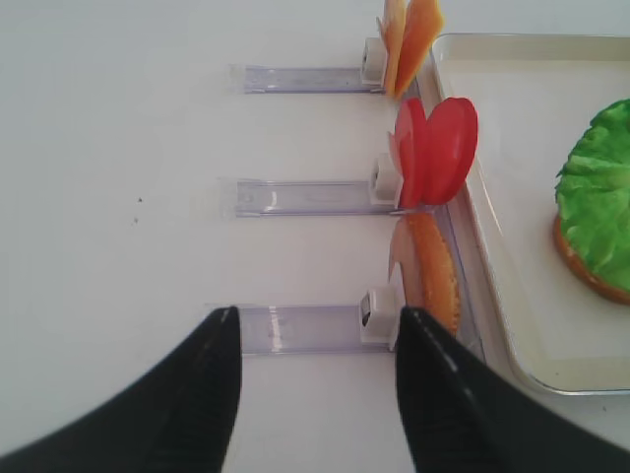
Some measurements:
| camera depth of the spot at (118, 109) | 47cm |
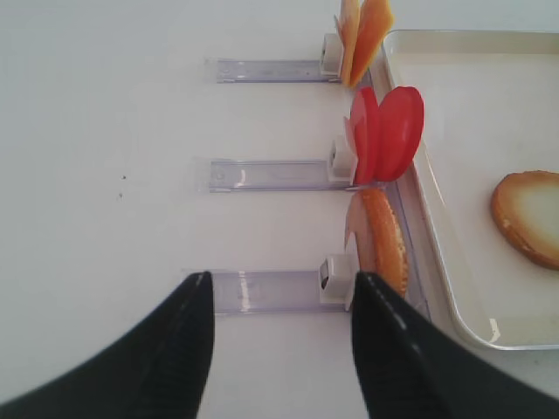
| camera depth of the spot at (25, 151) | 44cm |
